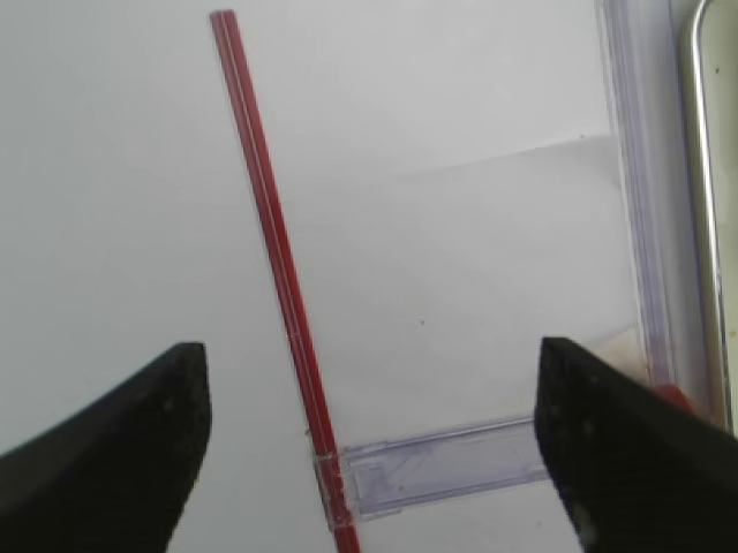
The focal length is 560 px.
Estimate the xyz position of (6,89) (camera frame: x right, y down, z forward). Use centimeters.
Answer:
(-15.9, -7.0, 24.8)

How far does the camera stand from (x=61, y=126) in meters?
0.251

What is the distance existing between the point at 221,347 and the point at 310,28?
152 millimetres

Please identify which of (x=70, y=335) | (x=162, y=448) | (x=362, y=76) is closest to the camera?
(x=162, y=448)

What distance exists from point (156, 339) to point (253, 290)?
0.053m

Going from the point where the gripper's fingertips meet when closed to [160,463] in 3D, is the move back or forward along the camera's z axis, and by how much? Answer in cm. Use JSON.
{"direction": "back", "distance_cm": 3.5}

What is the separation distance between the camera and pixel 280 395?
277 millimetres

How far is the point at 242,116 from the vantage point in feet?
0.822

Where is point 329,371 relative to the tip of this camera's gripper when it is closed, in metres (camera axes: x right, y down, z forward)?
(-0.021, 0.031, 0.153)

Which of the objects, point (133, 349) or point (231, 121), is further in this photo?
point (133, 349)

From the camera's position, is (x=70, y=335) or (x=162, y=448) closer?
(x=162, y=448)

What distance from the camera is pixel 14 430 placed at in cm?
28.0

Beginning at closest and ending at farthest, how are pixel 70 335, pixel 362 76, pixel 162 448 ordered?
pixel 162 448 → pixel 362 76 → pixel 70 335

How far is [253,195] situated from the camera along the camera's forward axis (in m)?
0.257

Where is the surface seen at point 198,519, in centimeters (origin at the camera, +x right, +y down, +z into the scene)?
(-8.7, 13.7, 28.9)

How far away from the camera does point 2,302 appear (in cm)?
26.7

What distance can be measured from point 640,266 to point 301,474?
0.192m

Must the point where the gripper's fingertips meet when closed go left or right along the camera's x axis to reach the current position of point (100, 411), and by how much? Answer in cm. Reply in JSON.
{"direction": "left", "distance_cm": 4.3}

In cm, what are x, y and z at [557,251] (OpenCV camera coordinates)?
(8.7, 0.1, 26.3)

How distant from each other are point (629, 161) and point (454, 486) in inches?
7.01

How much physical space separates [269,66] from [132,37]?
59 mm

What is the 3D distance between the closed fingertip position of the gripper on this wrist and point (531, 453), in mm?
34

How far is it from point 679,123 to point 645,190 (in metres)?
0.031

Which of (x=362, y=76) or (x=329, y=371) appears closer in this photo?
(x=362, y=76)

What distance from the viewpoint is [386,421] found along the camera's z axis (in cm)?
28.0

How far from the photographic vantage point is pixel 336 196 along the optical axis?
0.845 feet

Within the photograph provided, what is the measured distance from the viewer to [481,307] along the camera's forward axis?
268 millimetres
